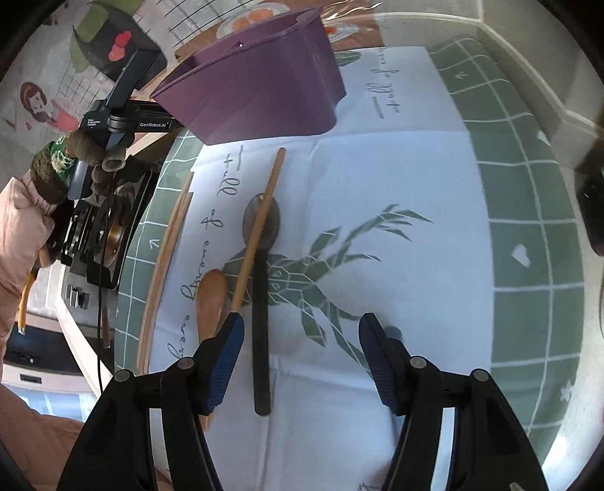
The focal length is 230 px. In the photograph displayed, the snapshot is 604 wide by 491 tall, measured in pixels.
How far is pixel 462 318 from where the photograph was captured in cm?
11.0

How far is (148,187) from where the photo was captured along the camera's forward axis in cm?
29.0

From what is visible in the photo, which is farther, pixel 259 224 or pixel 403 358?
pixel 259 224

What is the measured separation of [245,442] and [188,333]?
4.17 inches

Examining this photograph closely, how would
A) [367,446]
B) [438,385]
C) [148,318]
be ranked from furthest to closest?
1. [148,318]
2. [367,446]
3. [438,385]

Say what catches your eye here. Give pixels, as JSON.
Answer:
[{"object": "brown glove", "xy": [76, 151]}, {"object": "pale pink sleeve", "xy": [23, 234]}]

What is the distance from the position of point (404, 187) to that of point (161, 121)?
27.0 centimetres

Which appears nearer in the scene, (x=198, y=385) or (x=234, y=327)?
(x=198, y=385)

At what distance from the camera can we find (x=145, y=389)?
6.3 cm

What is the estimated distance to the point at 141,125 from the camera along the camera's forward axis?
192mm

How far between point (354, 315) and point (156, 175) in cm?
34.0

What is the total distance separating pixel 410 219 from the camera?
0.14 m

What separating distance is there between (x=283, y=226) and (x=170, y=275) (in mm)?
135

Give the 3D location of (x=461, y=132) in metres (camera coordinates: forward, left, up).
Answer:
(0.136, -0.131, 0.101)

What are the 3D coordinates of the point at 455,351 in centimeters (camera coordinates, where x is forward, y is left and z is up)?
(10.5, -9.0, -5.6)

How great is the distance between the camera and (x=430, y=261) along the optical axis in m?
0.13

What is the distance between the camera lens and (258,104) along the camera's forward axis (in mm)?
165

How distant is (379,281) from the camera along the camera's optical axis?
13.8 cm
